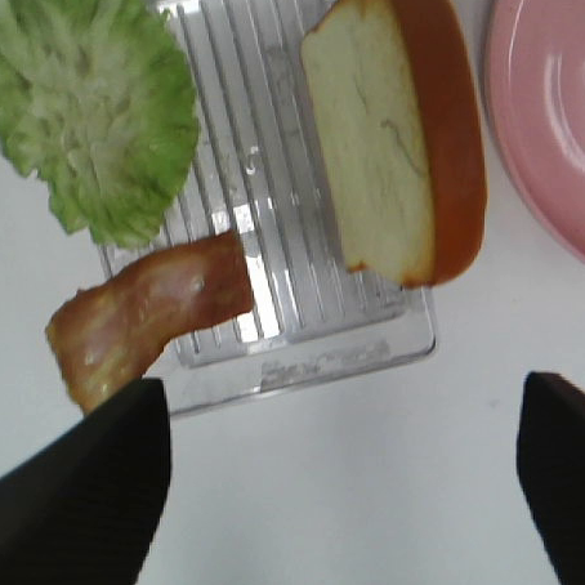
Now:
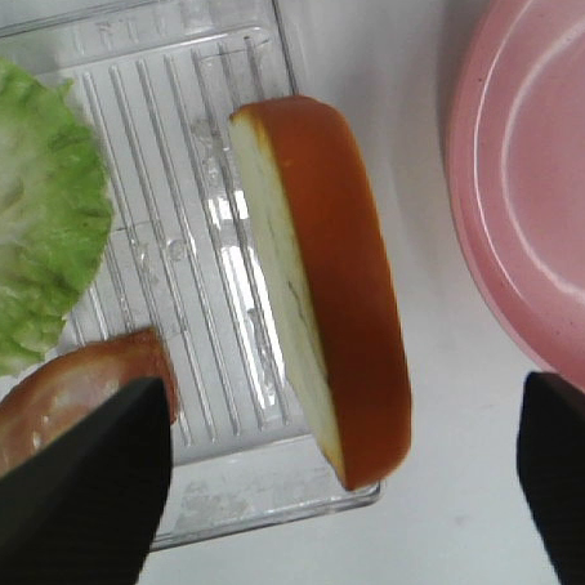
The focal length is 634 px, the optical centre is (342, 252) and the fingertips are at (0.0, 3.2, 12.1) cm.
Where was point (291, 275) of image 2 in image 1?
[392, 109]
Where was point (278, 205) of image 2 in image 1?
[385, 51]
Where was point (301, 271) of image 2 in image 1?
[409, 93]
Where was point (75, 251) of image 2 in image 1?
[168, 160]
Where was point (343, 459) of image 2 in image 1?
[433, 248]
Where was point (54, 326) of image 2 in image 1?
[156, 220]
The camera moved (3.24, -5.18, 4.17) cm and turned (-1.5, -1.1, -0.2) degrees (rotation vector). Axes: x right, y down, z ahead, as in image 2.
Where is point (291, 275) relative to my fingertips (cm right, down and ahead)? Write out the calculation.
Same point in image 1: (392, 109)
Lens distortion: small
Without the rotation = (392, 109) rotated by (1.5, 1.1, 0.2) degrees = (405, 91)
Disparity in y = 91 - 275 = -184 px
Pixels from centre = 91 - 252 = -161 px
Depth = (focal length * move down - pixels from centre * move ahead) / disparity = (634 * (-5.18) - (-161) * 4.17) / (-184) = (-3284.12 - (-671.37)) / (-184) = -2612.75 / (-184) = 14.2 cm
Right of the camera = (x - centre x) * depth / focal length = (291 - 342) * 14.2 / 634 = -1.1 cm
Down from the camera = (y - centre y) * depth / focal length = (275 - 252) * 14.2 / 634 = 0.5 cm
From the fingertips = (right, down, depth) - fingertips = (-1.1, 0.5, 14.2) - (0.0, 3.2, 12.1) = (-1.1, -2.7, 2.1) cm
Would the fingertips close on that exact spot? no
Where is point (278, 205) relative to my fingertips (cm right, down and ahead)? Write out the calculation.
Same point in image 1: (385, 51)
Lens distortion: small
Without the rotation = (385, 51) rotated by (1.5, 1.1, 0.2) degrees = (398, 32)
Disparity in y = 32 - 205 = -173 px
Pixels from centre = 32 - 252 = -220 px
Depth = (focal length * move down - pixels from centre * move ahead) / disparity = (634 * (-5.18) - (-220) * 4.17) / (-173) = (-3284.12 - (-917.4)) / (-173) = -2366.72 / (-173) = 13.7 cm
Right of the camera = (x - centre x) * depth / focal length = (278 - 342) * 13.7 / 634 = -1.4 cm
Down from the camera = (y - centre y) * depth / focal length = (205 - 252) * 13.7 / 634 = -1.0 cm
From the fingertips = (right, down, depth) - fingertips = (-1.4, -1.0, 13.7) - (0.0, 3.2, 12.1) = (-1.4, -4.2, 1.6) cm
Would the fingertips close on that exact spot? no
